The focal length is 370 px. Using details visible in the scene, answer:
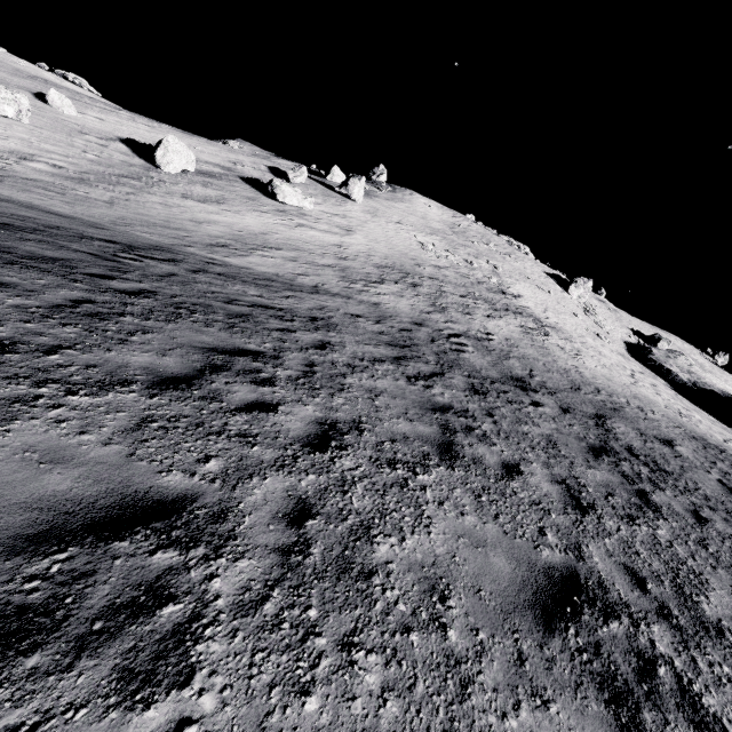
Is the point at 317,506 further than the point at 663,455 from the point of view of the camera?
No

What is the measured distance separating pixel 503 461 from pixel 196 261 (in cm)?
1188

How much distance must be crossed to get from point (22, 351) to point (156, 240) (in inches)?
448

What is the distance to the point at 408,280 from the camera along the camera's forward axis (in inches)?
867

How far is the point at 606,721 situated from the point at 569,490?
377 cm

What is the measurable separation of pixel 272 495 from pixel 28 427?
2.30 m

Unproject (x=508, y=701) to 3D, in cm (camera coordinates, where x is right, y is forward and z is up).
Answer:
(98, 253, -232)

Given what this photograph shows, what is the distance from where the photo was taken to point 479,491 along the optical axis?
5.02 meters

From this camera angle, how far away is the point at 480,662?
2723mm

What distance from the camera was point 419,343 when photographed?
41.1 feet

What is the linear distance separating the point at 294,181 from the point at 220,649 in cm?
3620

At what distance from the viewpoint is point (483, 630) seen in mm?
2986

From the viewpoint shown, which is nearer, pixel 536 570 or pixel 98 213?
pixel 536 570

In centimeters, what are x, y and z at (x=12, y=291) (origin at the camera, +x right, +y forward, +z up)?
(-568, 587, 120)

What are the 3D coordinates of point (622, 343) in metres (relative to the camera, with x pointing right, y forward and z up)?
(31.70, 45.19, 2.75)

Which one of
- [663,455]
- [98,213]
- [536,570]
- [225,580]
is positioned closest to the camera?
[225,580]

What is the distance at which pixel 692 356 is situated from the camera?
6425cm

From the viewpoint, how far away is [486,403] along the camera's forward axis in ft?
29.1

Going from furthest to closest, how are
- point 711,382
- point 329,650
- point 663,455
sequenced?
point 711,382
point 663,455
point 329,650

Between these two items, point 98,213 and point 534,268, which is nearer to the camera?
point 98,213

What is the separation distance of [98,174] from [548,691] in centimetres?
2592

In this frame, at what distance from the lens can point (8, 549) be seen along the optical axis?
233 centimetres

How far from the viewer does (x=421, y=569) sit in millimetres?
3369
